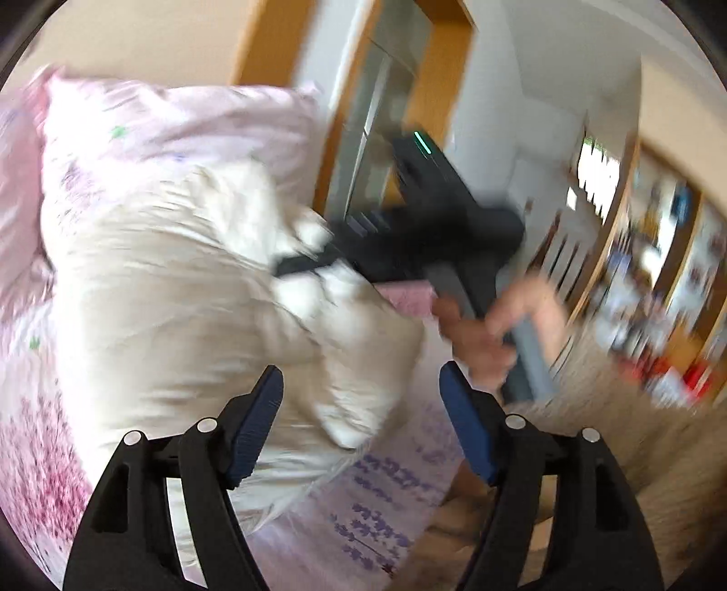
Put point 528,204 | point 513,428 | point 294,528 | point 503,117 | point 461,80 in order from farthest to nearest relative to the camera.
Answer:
1. point 528,204
2. point 503,117
3. point 461,80
4. point 294,528
5. point 513,428

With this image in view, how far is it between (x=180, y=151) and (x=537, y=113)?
13.932 feet

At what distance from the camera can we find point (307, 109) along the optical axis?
1.560 ft

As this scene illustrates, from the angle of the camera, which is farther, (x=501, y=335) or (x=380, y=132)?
(x=380, y=132)

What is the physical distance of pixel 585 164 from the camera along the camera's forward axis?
2.629m

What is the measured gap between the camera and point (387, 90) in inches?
49.47

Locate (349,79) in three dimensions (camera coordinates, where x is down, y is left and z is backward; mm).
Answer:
(-663, 40, -671)

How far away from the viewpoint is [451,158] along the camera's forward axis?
1676 millimetres

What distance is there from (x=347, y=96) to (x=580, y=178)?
149.47 inches

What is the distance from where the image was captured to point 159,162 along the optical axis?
0.298 m

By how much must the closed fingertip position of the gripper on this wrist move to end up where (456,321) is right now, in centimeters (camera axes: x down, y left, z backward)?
(-1.7, -6.4, -5.0)

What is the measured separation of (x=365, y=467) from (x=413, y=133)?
283 millimetres

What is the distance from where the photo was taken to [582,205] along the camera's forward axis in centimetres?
273.6

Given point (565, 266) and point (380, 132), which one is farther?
point (565, 266)

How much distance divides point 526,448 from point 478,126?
251.1 cm

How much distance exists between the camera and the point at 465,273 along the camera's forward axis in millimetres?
179

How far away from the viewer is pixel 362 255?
184 mm

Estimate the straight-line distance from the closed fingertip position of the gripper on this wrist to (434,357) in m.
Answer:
0.288

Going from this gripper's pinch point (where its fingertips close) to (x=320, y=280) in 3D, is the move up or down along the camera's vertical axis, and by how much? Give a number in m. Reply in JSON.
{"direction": "up", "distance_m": 0.046}

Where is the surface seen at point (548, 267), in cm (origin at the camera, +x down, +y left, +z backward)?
(-37.7, -246.6, -310.9)

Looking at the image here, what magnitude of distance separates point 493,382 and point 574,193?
4137 millimetres

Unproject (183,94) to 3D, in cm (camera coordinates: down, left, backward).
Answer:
(-29.5, 26.3, -26.5)

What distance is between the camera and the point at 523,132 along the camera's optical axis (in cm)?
294.2

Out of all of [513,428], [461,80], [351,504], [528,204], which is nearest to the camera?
[513,428]

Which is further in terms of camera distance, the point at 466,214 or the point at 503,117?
the point at 503,117

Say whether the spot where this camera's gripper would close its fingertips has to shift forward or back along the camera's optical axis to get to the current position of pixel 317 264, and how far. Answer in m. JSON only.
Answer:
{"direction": "forward", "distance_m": 0.076}

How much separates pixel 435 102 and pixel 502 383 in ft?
5.713
